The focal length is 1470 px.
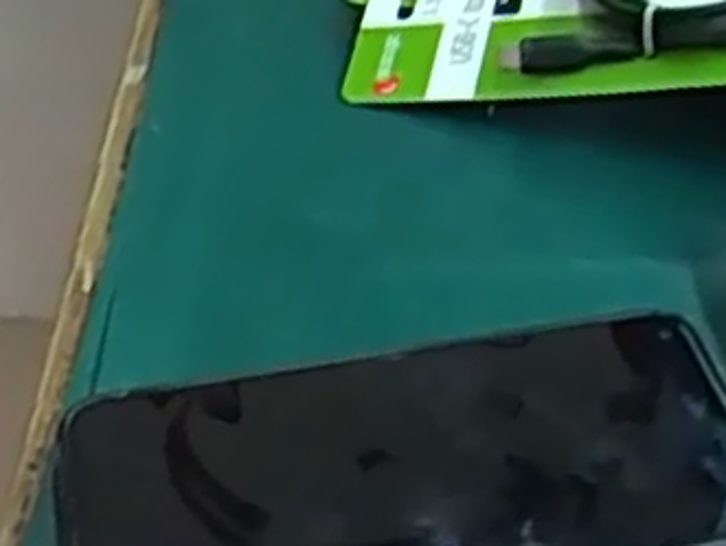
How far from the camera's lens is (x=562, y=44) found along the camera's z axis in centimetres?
44.8

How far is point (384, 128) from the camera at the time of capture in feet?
1.543

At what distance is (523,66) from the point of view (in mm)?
452

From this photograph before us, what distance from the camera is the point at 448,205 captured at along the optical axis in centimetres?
45.5

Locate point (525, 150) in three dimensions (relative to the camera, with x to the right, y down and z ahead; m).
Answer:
(0.049, -0.037, 0.454)

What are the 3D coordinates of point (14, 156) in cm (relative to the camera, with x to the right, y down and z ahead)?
(-33.1, -11.0, 139.2)

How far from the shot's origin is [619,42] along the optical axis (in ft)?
1.443

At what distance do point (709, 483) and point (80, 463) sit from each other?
14.6 cm

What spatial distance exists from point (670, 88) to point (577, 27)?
0.035 m

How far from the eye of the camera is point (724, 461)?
333mm

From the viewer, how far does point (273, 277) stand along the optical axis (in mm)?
485

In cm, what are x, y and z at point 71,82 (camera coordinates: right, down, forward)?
(-26.1, -17.0, 131.8)

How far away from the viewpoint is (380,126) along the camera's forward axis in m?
0.471

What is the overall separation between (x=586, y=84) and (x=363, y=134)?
0.238 feet

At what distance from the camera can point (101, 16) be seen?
125.7 cm
